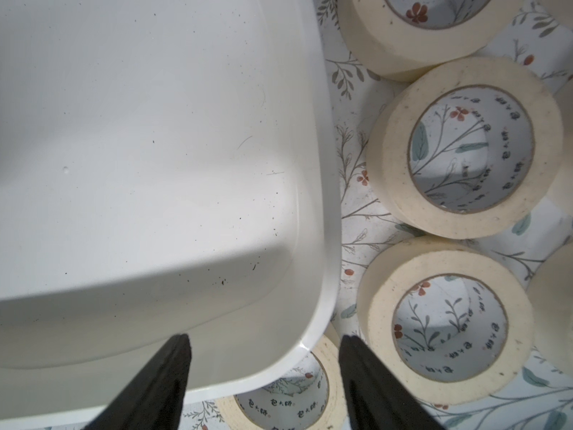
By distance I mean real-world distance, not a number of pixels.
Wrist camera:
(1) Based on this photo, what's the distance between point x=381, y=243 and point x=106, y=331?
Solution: ~265 mm
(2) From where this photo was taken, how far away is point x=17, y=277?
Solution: ~230 mm
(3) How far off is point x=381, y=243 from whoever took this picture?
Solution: ~223 mm
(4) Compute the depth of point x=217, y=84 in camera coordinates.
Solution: ~206 mm
